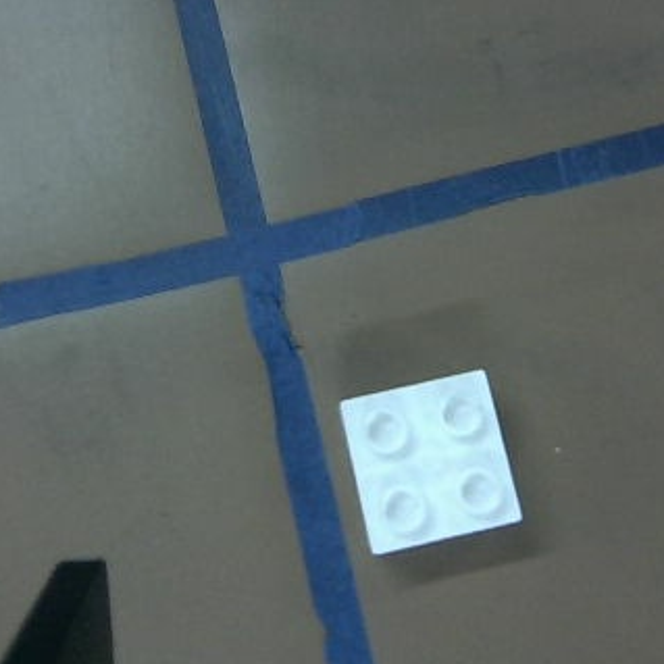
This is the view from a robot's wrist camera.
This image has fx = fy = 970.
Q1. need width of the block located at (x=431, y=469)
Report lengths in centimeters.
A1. approx. 3.2 cm

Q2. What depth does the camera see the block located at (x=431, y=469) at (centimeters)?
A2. approx. 20.3 cm

